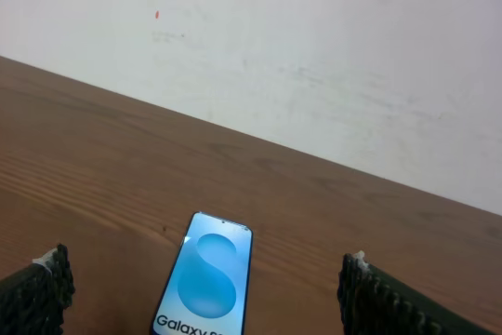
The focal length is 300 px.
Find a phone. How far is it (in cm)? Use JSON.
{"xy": [201, 310], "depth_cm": 25.8}
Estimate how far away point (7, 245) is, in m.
0.269
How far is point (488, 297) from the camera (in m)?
0.387
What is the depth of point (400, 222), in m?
0.487
